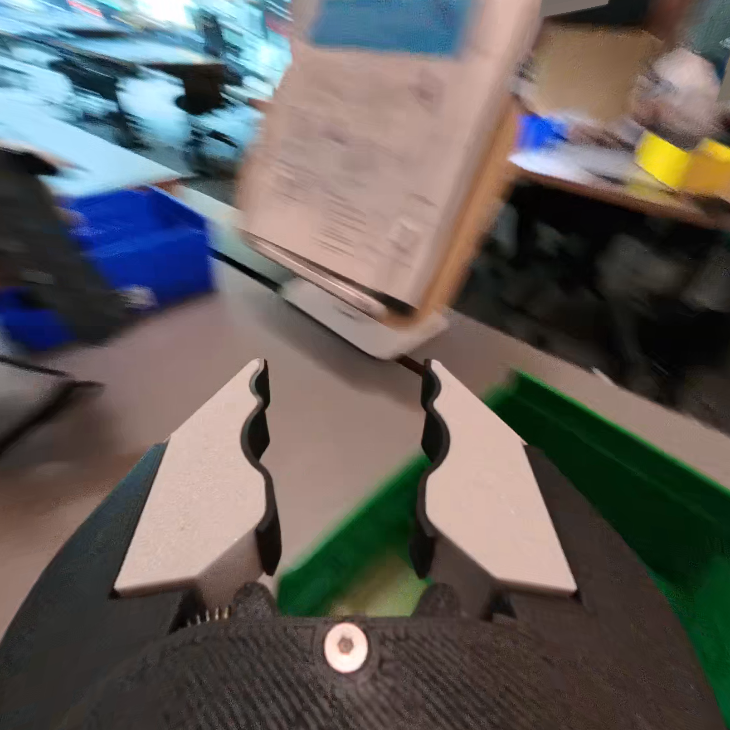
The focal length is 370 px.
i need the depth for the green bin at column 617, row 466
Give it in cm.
Around 32.0 centimetres
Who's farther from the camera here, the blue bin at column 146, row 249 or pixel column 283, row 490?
The blue bin at column 146, row 249
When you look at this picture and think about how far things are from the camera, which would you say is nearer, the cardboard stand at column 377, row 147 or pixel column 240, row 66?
The cardboard stand at column 377, row 147
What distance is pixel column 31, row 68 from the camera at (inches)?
Around 159.6 inches
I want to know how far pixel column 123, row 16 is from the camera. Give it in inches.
Around 146.4 inches
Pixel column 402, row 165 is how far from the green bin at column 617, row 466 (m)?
Around 0.353 metres
